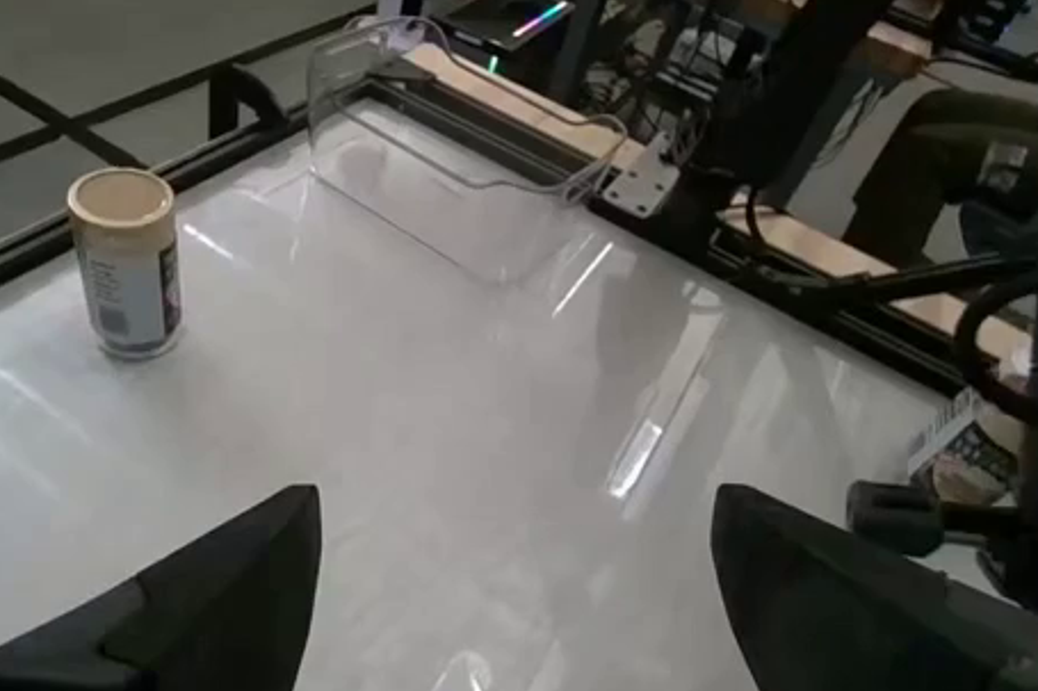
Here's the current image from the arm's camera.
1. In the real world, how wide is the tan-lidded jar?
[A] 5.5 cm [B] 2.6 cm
A
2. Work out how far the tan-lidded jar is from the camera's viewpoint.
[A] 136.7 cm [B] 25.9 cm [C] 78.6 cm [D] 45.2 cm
D
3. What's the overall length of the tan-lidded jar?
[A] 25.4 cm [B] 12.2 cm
B
